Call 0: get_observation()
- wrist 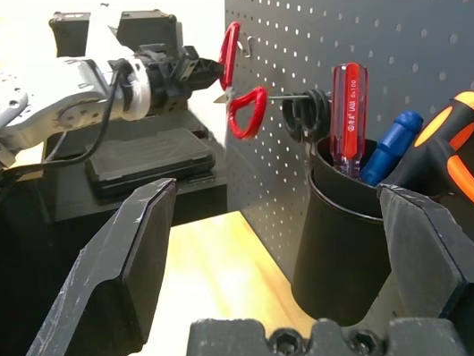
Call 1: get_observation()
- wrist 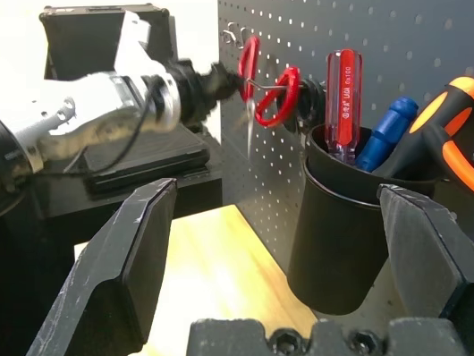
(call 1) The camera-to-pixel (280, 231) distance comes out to 0.533 m.
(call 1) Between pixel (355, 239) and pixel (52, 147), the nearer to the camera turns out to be pixel (355, 239).
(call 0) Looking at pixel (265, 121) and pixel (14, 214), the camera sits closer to pixel (265, 121).
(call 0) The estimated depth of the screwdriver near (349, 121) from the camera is 0.236 m.
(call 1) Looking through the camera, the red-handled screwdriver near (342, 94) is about 0.233 m away.
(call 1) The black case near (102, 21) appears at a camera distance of 1.397 m.
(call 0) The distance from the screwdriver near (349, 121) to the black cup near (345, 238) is 0.079 m.
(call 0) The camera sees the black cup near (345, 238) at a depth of 0.218 m.
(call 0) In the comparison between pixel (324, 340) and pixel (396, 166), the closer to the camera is pixel (324, 340).
